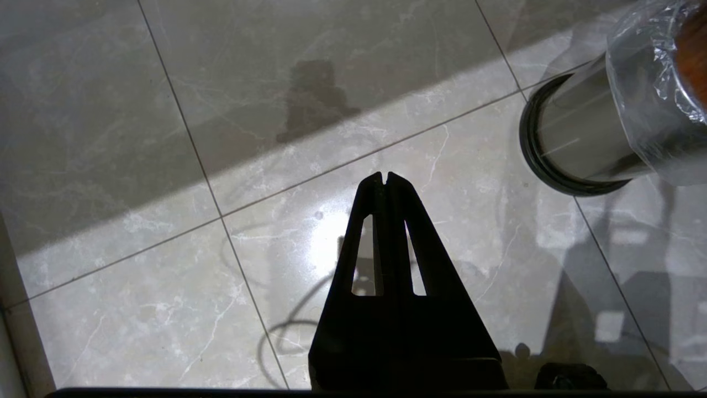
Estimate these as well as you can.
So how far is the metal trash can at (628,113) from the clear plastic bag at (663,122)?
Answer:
3.5 centimetres
